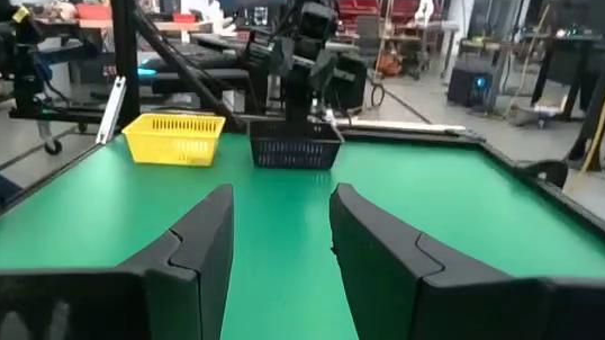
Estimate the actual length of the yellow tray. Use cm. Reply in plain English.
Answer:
My estimate is 16.3 cm.
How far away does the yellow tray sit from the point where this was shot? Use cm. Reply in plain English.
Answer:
About 65.4 cm from the camera.
